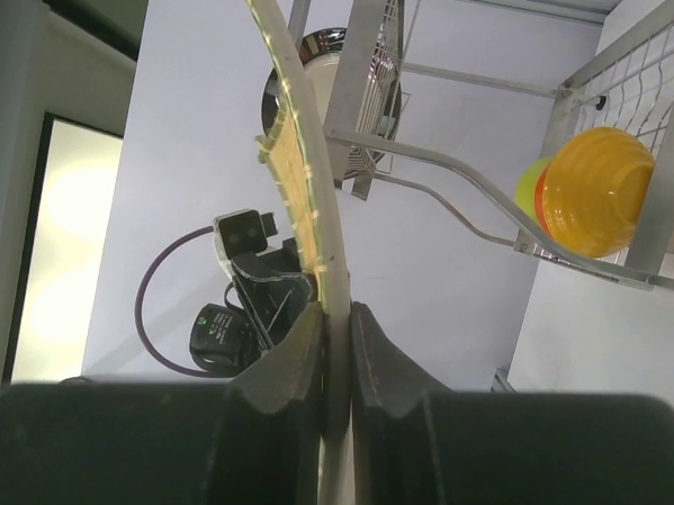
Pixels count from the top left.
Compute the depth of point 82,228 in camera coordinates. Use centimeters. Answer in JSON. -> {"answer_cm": 240.8}
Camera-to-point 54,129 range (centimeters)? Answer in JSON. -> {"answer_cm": 224.8}
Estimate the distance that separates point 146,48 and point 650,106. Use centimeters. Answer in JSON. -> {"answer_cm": 97.6}
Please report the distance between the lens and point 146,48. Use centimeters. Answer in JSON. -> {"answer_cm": 98.9}
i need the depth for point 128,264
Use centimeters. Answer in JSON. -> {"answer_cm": 104.0}
